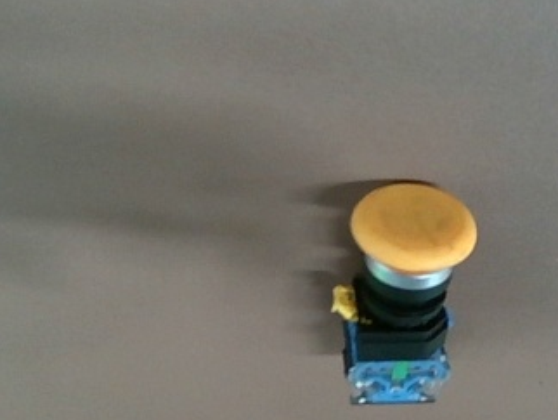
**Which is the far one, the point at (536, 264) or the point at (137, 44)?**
The point at (536, 264) sits farther back.

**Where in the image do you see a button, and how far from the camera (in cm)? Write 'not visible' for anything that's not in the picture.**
(402, 290), 20.5 cm

